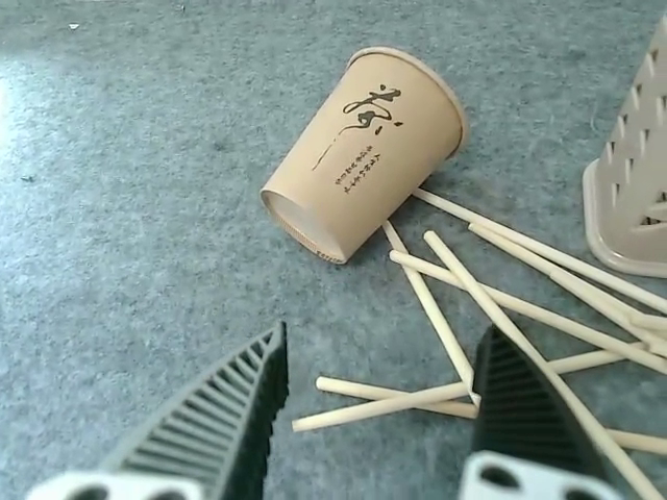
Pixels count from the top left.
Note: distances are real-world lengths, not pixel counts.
Distance between the point at (351, 266) and the point at (559, 201) please
Tell me briefly.
=> Approximately 102 mm.
Range to the point at (137, 301)? Tell me briefly.
=> About 235 mm.
Report the depth value at the point at (559, 201). Tell me briefly.
=> About 222 mm from the camera.
distance camera the point at (175, 82)
Answer in a sentence.
=> It's about 323 mm away.
